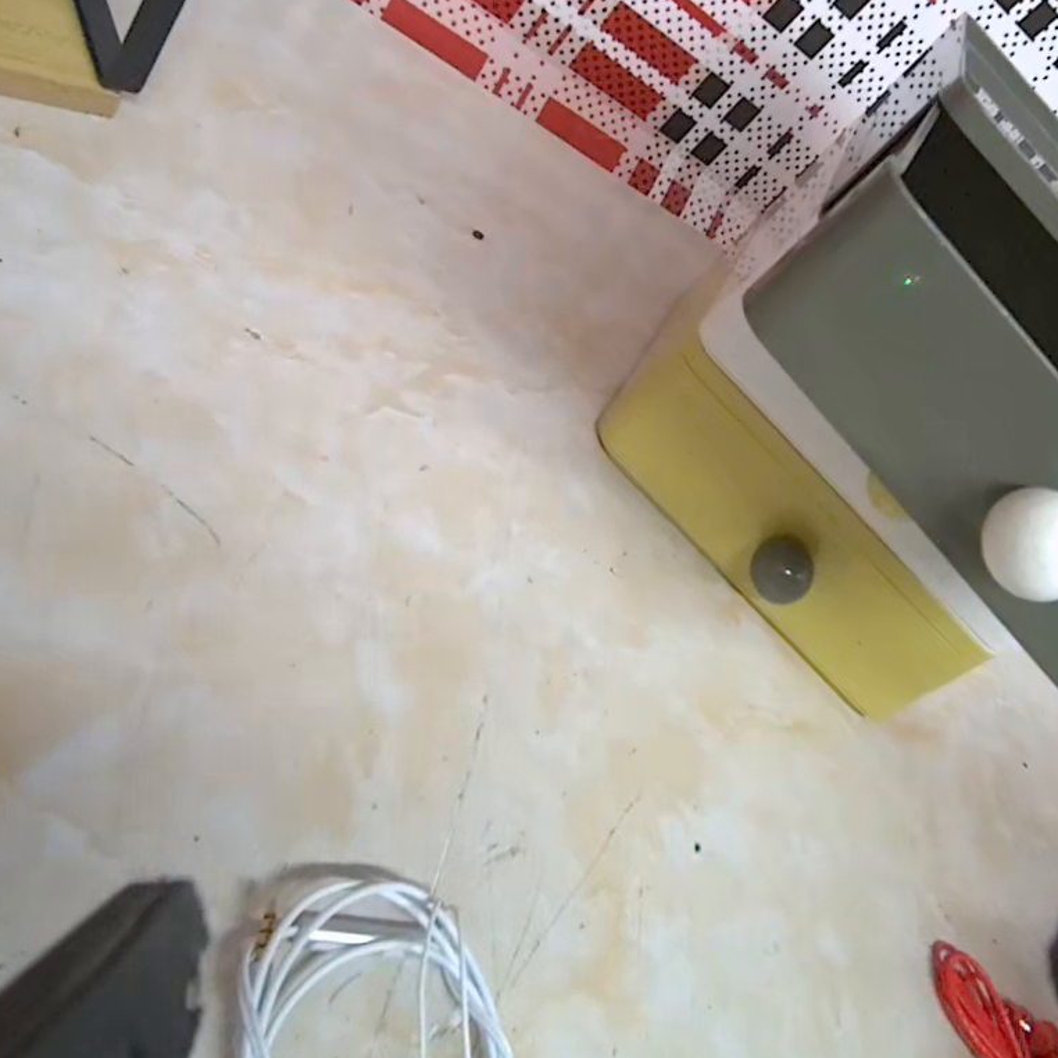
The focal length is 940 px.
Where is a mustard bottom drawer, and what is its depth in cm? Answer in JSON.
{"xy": [869, 626], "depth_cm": 43.7}
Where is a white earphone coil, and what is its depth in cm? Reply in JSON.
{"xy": [379, 1033], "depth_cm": 24.4}
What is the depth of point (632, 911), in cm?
31.4
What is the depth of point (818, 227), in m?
0.267
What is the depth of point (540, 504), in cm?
39.4
